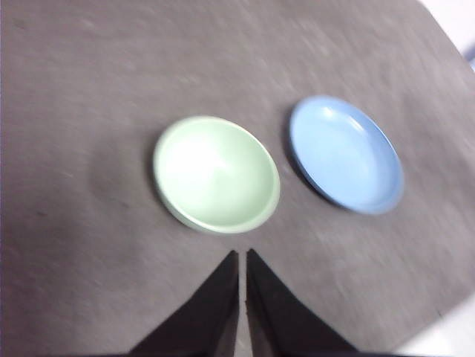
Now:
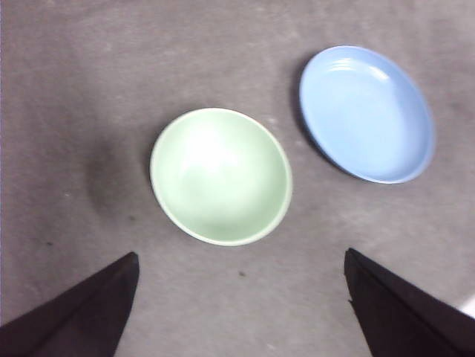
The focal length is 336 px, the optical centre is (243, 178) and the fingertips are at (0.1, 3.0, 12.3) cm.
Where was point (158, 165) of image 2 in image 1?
[162, 156]
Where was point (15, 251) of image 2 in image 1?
[8, 215]
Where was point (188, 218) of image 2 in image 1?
[183, 203]
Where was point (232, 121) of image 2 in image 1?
[232, 132]
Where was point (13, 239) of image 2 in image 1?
[8, 205]
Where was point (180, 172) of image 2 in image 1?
[182, 166]
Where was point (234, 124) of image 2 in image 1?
[234, 135]
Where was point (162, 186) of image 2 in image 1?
[162, 174]
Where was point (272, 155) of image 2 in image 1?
[263, 166]
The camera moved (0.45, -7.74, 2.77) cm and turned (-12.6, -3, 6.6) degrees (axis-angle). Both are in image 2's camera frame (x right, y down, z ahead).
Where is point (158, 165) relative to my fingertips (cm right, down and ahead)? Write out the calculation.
In image 1: (162, 156)
Lens distortion: small
With the camera's turn undone = (162, 156) rotated by (12.6, 3, -6.6) degrees = (171, 89)
Disparity in y = 89 − 165 = -76 px
Pixels from centre = 89 − 178 = -89 px
Depth = (focal length × move down − pixels from centre × move ahead) ÷ disparity = (336 × (-7.74) − (-89) × 2.77) ÷ (-76) = (-2600.64 − (-246.53)) ÷ (-76) = -2354.11 ÷ (-76) = 31.0 cm
Right of the camera = (x − centre x) × depth ÷ focal length = (158 − 243) × 31.0 ÷ 336 = -7.8 cm
Down from the camera = (y − centre y) × depth ÷ focal length = (165 − 178) × 31.0 ÷ 336 = -1.2 cm
From the fingertips = (right, down, depth) − fingertips = (-7.8, -1.2, 31.0) − (0.1, 3.0, 12.3) = (-7.9, -4.2, 18.7) cm
Between the fingers? no
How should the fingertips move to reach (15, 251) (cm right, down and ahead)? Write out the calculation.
In image 1: (8, 215)
Lens distortion: small
With the camera's turn undone = (8, 215) rotated by (12.6, 3, -6.6) degrees = (36, 166)
Disparity in y = 166 − 251 = -85 px
Pixels from centre = 166 − 178 = -12 px
Depth = (focal length × move down − pixels from centre × move ahead) ÷ disparity = (336 × (-7.74) − (-12) × 2.77) ÷ (-85) = (-2600.64 − (-33.24)) ÷ (-85) = -2567.4 ÷ (-85) = 30.2 cm
Right of the camera ≈ -20.3 cm
Down from the camera ≈ 6.4 cm
From the fingertips = (right, down, depth) − fingertips = (-20.3, 6.4, 30.2) − (0.1, 3.0, 12.3) = (-20.4, 3.4, 17.9) cm
Between the fingers? no
